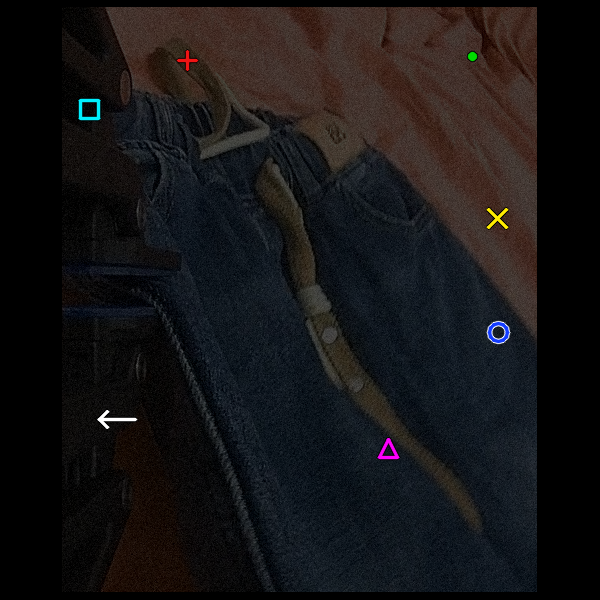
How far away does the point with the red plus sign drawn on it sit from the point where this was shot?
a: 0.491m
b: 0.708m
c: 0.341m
c
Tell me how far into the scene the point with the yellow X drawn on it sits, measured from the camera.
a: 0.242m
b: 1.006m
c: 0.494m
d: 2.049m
c
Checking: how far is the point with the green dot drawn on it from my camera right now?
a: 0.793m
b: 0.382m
a
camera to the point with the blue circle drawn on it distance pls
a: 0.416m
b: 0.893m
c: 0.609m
a
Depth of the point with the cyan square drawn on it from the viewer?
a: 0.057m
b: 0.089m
b
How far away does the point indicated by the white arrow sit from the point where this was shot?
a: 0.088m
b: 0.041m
a
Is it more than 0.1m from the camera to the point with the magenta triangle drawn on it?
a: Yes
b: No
a
